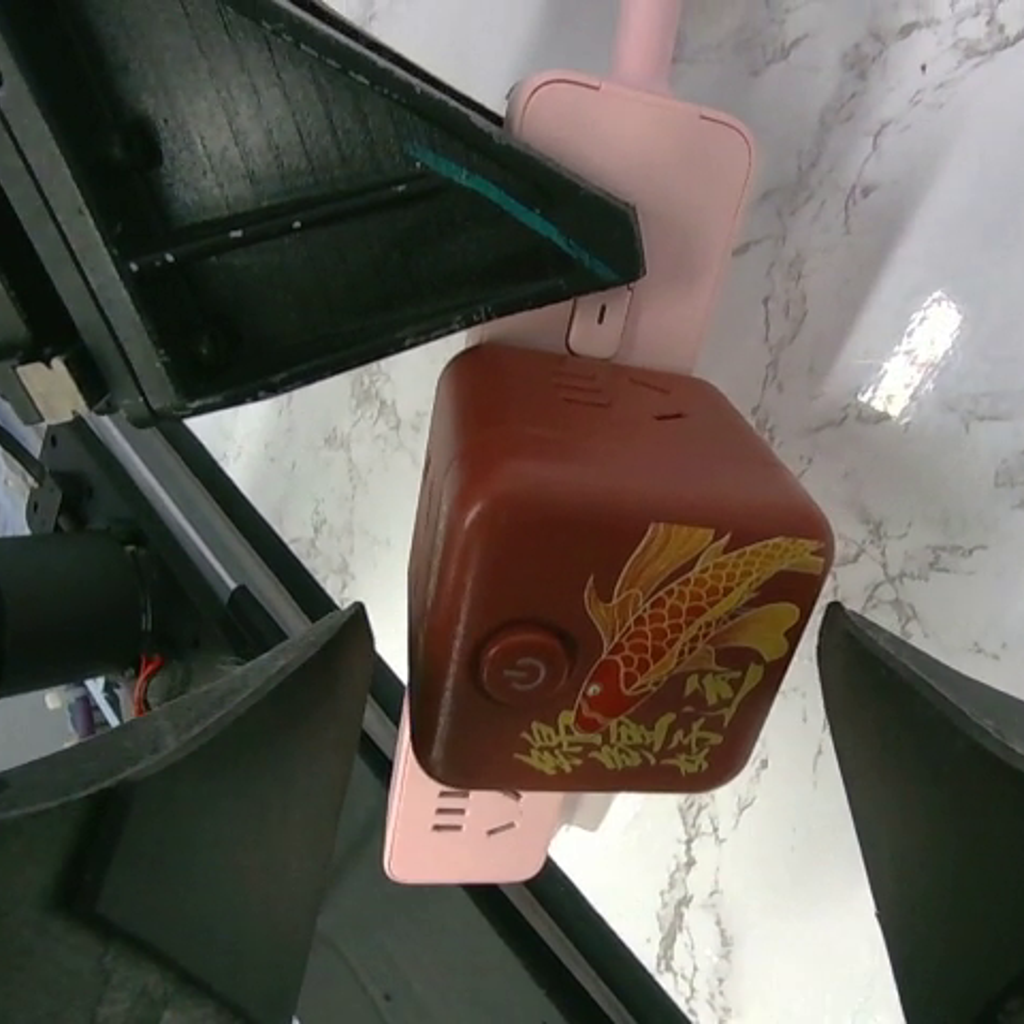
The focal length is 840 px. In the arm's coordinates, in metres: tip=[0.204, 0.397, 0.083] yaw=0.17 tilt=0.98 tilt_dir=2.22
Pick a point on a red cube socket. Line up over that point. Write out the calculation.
Red cube socket: pixel (619, 564)
Spot straight below the gripper: (593, 630)
Error right in the image ≈ 0.024 m
Error up in the image ≈ 0.015 m
Image right, in the arm's axes = (cos(yaw), sin(yaw)) = (cos(0.17), sin(0.17)) = (0.986, 0.169)
Image up, in the arm's axes = (-sin(yaw), cos(yaw)) = (-0.169, 0.986)
Move = error right · image right + error up · image up = 0.024 · (0.986, 0.169) + 0.015 · (-0.169, 0.986) = (0.021, 0.019) m
New position = tip + move = (0.204, 0.397) + (0.021, 0.019) = (0.225, 0.416) m
Length of the move = √(0.021² + 0.019²) = 0.028 m
Lined up to begin with (within 0.02 m)? 0.028 ≥ 0.02, so no
